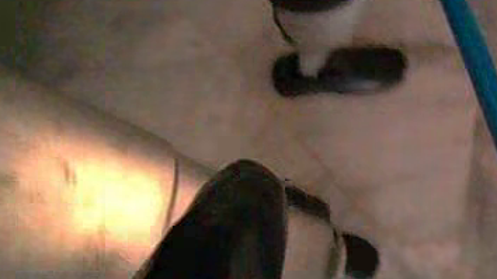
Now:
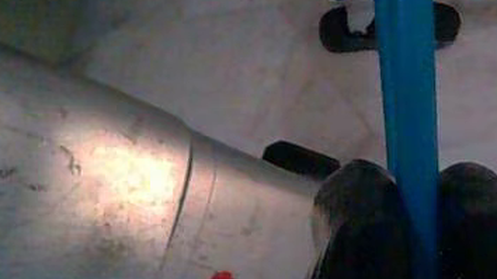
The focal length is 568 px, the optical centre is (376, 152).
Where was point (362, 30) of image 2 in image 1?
[314, 74]
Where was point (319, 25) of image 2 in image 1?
[271, 72]
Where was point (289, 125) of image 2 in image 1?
hidden
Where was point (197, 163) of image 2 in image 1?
moved
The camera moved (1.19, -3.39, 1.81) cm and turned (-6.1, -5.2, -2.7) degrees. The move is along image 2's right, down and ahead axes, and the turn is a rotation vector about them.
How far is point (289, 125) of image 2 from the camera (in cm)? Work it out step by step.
Match in image 1: hidden, so can't triangulate
Depth ~ 79.9 cm
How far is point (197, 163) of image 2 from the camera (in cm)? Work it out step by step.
Match in image 1: it moved, so can't triangulate
Depth ~ 22.4 cm
